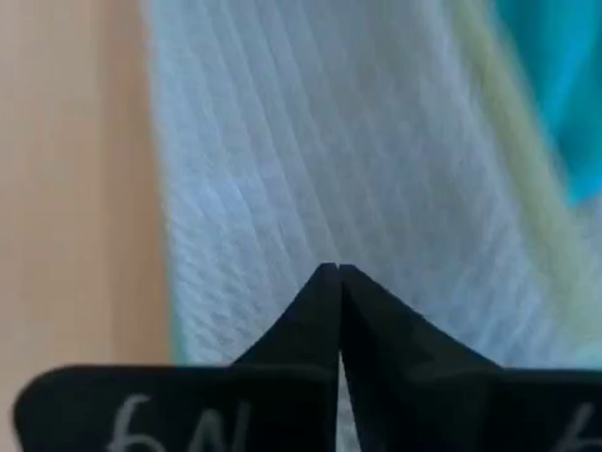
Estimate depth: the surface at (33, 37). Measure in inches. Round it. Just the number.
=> 10
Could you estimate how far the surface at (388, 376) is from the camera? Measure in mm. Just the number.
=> 61
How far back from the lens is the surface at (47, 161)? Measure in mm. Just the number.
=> 231
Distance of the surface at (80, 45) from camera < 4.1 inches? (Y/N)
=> N
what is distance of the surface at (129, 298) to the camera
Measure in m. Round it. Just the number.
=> 0.22
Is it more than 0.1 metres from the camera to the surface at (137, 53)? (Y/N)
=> Y
